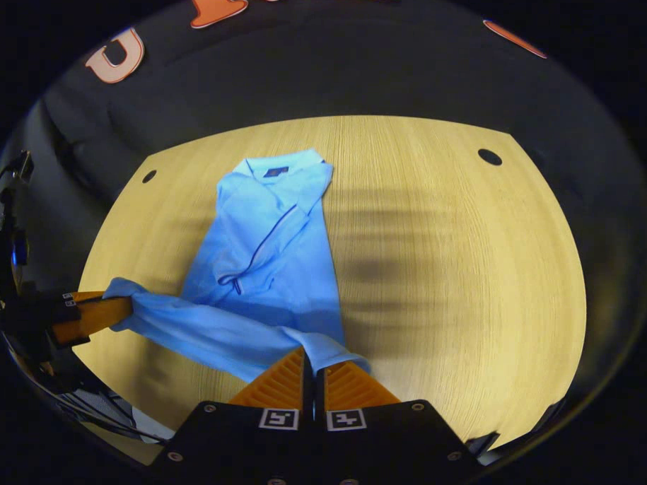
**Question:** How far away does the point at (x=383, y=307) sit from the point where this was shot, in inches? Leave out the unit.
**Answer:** 9.1

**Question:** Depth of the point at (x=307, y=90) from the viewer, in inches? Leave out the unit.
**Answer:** 15.1

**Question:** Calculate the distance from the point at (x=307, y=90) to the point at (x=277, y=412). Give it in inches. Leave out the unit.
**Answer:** 21.7

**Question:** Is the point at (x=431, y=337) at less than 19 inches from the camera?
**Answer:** yes

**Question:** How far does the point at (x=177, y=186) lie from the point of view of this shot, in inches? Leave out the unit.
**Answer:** 16.5

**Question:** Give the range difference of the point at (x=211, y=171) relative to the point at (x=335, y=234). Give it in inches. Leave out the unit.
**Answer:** 5.0

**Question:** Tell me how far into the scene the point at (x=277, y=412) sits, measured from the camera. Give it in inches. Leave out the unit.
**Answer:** 2.4

